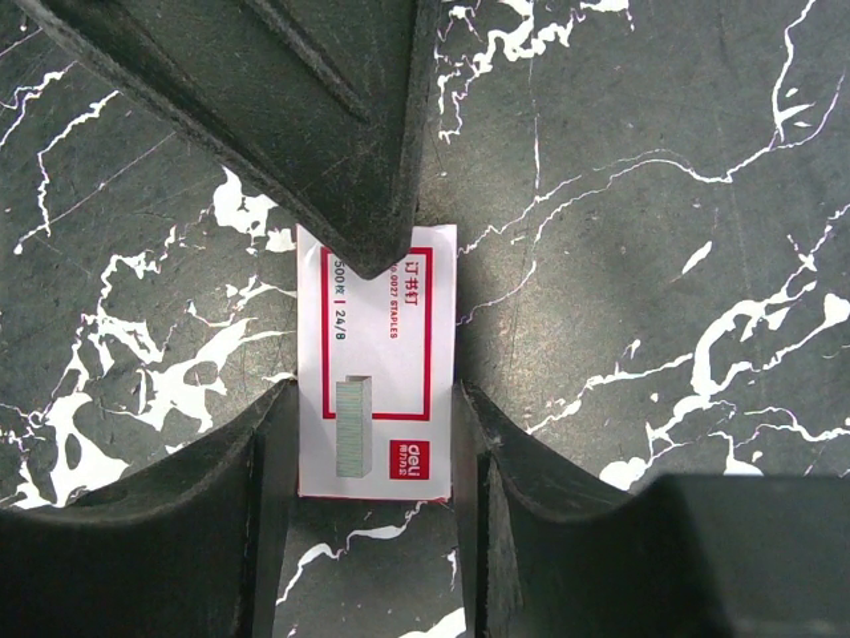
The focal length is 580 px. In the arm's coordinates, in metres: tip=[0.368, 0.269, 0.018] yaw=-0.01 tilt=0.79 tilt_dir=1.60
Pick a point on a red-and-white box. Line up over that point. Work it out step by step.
Red-and-white box: at (373, 322)
Spot straight below the gripper: (374, 392)
Error right in the picture ≈ 0.001 m
Error up in the picture ≈ 0.019 m
Picture right, in the arm's axes = (cos(yaw), sin(yaw)) = (cos(-0.01), sin(-0.01)) = (1.000, -0.010)
Picture up, in the arm's axes = (-sin(yaw), cos(yaw)) = (0.010, 1.000)
Move = error right · picture right + error up · picture up = 0.001 · (1.000, -0.010) + 0.019 · (0.010, 1.000) = (0.001, 0.019) m
New position = tip + move = (0.368, 0.269) + (0.001, 0.019) = (0.369, 0.288) m
Length of the move = √(0.001² + 0.019²) = 0.019 m
Lined up before the move (within 0.02 m)? 0.019 < 0.02, so yes
